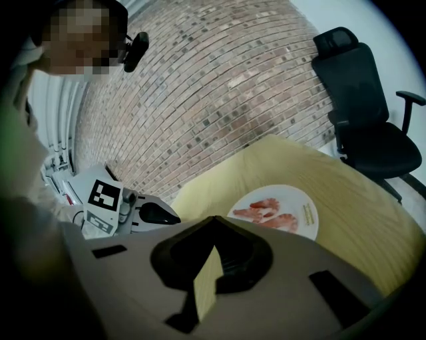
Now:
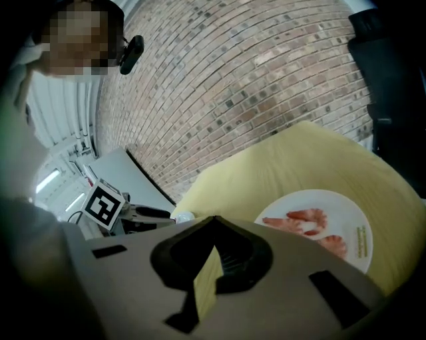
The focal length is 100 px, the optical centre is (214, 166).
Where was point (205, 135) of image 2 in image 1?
[185, 151]
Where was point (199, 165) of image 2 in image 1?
[180, 180]
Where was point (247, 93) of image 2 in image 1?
[221, 113]
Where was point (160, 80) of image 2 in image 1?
[143, 98]
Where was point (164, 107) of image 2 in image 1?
[145, 124]
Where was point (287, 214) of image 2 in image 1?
[250, 205]
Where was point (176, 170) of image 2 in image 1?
[157, 187]
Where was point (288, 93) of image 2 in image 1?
[257, 111]
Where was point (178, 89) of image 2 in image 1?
[160, 109]
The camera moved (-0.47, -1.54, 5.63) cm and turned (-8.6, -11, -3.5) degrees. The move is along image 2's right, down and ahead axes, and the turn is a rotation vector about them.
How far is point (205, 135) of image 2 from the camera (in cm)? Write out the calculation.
Match in image 1: (185, 151)
Lens distortion: small
Without the rotation = (185, 151) rotated by (8.6, 11, 3.5) degrees = (206, 135)
Disparity in x = 206 - 205 = 1 px, too small to triangulate
Estimated depth ≈ 72.0 cm
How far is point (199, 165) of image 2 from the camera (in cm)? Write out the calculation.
Match in image 1: (180, 180)
Lens distortion: small
Without the rotation = (180, 180) rotated by (8.6, 11, 3.5) degrees = (200, 163)
Disparity in y = 163 - 165 = -2 px, too small to triangulate
Estimated depth ≈ 89.6 cm
